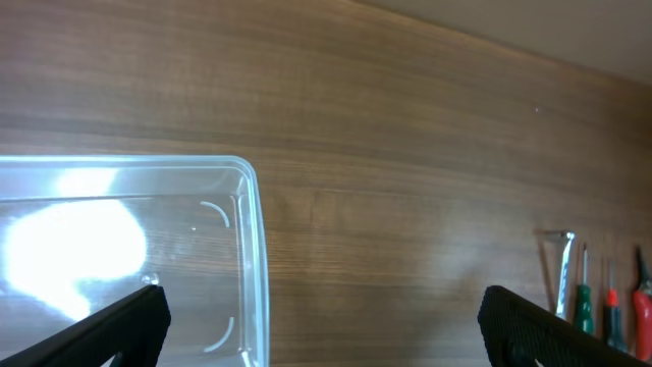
Q: how far are the fingertips from the container @ x=120, y=223?
=> 298 mm
